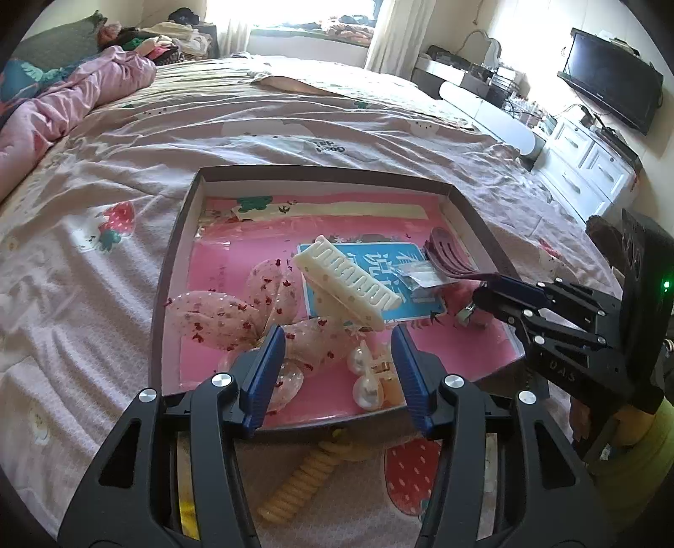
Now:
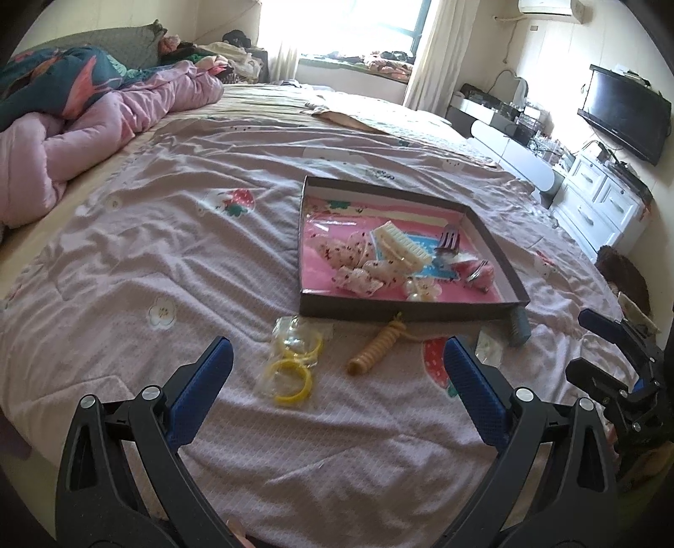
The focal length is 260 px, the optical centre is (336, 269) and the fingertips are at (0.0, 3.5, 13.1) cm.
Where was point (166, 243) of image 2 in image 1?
[37, 308]
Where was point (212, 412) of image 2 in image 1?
out of view
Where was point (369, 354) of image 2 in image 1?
[285, 503]
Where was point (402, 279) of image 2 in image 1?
[346, 344]
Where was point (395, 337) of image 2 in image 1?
[331, 466]
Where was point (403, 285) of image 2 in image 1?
[349, 356]
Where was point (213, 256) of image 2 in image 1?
[78, 325]
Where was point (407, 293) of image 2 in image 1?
[356, 370]
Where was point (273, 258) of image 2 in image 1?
[140, 325]
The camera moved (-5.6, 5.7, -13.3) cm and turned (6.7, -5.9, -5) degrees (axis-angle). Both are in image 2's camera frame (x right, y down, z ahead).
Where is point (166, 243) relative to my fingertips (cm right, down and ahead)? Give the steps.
In image 1: (37, 308)
Lens distortion: too large to triangulate
Estimated depth: about 26.6 cm
Right of the camera: about -20.6 cm
Down from the camera: about -3.1 cm
From the fingertips = (right, down, depth) - fingertips = (-20.6, -3.1, 26.6) - (0.0, 3.5, 13.1) = (-20.6, -6.6, 13.5) cm
Between the fingers? no
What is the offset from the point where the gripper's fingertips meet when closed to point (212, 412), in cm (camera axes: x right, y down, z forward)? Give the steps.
In image 1: out of view, so can't triangulate
Estimated depth: about 15.6 cm
Right of the camera: about -9.2 cm
Down from the camera: about 10.6 cm
From the fingertips = (right, down, depth) - fingertips = (-9.2, 10.6, 15.6) - (0.0, 3.5, 13.1) = (-9.2, 7.1, 2.5) cm
Between the fingers? no
